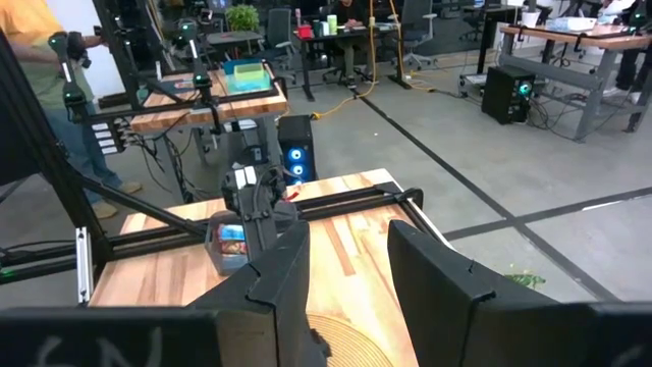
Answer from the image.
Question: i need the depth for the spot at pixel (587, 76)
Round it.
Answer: It's about 288 centimetres away.

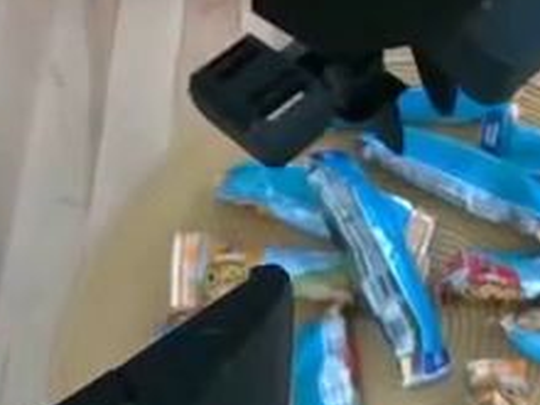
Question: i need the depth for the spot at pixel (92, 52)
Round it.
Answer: It's about 56 centimetres away.

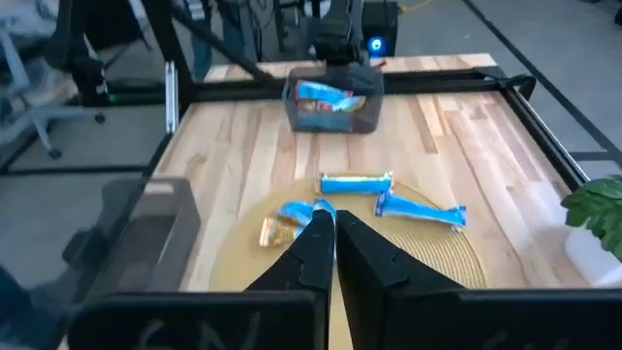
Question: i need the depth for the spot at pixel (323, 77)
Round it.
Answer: It's about 69 centimetres away.

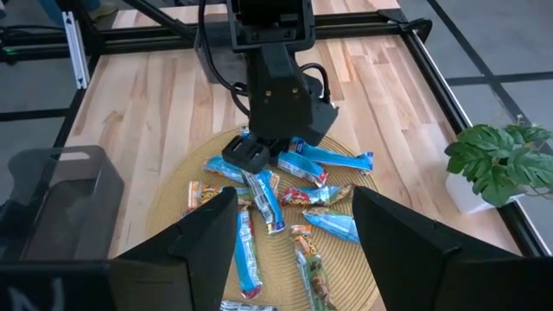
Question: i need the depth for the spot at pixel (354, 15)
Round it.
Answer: It's about 70 centimetres away.

